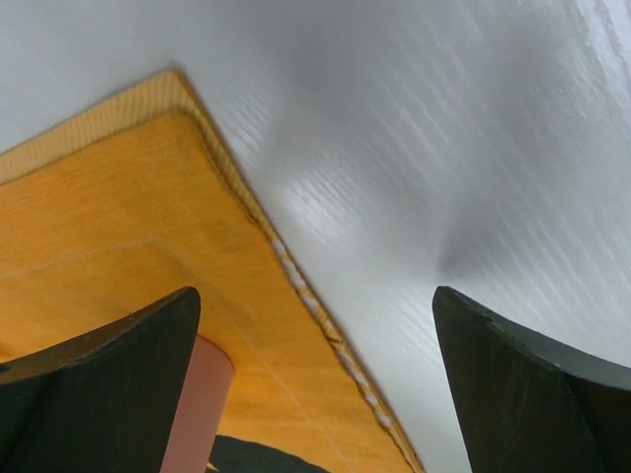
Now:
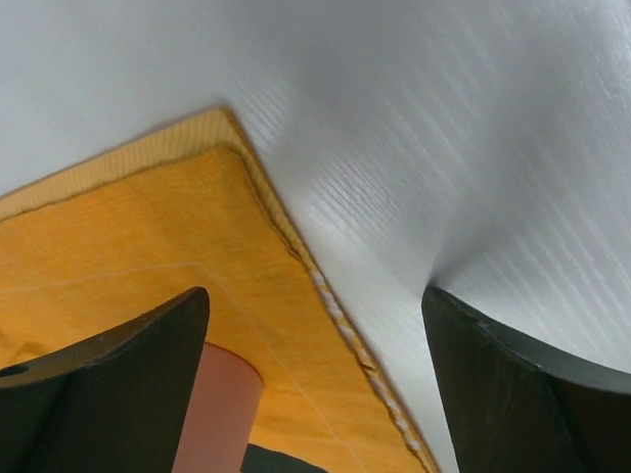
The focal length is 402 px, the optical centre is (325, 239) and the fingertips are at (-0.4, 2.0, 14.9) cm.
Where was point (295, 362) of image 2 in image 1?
[262, 340]
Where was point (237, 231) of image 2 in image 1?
[196, 200]
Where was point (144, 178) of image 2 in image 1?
[100, 148]
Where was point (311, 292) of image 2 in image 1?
[272, 262]
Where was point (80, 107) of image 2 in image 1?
[29, 75]
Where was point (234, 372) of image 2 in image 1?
[202, 354]
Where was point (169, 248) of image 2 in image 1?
[130, 224]
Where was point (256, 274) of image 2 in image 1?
[217, 246]
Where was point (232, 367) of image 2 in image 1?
[200, 349]
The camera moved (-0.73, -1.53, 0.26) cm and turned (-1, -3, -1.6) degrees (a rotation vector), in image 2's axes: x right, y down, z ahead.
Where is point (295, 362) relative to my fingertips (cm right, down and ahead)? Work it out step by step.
In image 1: (262, 340)
Lens distortion: small
Without the rotation = (262, 340) rotated by (1, 3, 1.6) degrees = (281, 330)
Parallax in y = 330 - 362 = -32 px
Pixels from centre = 330 - 239 = 91 px
Depth = (focal length * move down - pixels from centre * move ahead) / parallax = (402 * (-1.53) - 91 * 0.26) / (-32) = (-615.06 - 23.66) / (-32) = -638.72 / (-32) = 20.0 cm
Right of the camera = (x - centre x) * depth / focal length = (295 - 325) * 20.0 / 402 = -1.5 cm
Down from the camera = (y - centre y) * depth / focal length = (362 - 239) * 20.0 / 402 = 6.1 cm
From the fingertips = (right, down, depth) - fingertips = (-1.5, 6.1, 20.0) - (-0.4, 2.0, 14.9) = (-1.1, 4.1, 5.1) cm
Between the fingers? no
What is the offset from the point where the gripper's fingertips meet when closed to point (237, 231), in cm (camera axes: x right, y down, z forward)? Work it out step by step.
In image 1: (196, 200)
Lens distortion: small
Without the rotation = (196, 200) rotated by (1, 3, 1.6) degrees = (220, 190)
Parallax in y = 190 - 231 = -41 px
Pixels from centre = 190 - 239 = -49 px
Depth = (focal length * move down - pixels from centre * move ahead) / parallax = (402 * (-1.53) - (-49) * 0.26) / (-41) = (-615.06 - (-12.74)) / (-41) = -602.32 / (-41) = 14.7 cm
Right of the camera = (x - centre x) * depth / focal length = (237 - 325) * 14.7 / 402 = -3.2 cm
Down from the camera = (y - centre y) * depth / focal length = (231 - 239) * 14.7 / 402 = -0.3 cm
From the fingertips = (right, down, depth) - fingertips = (-3.2, -0.3, 14.7) - (-0.4, 2.0, 14.9) = (-2.8, -2.3, -0.2) cm
Between the fingers? no
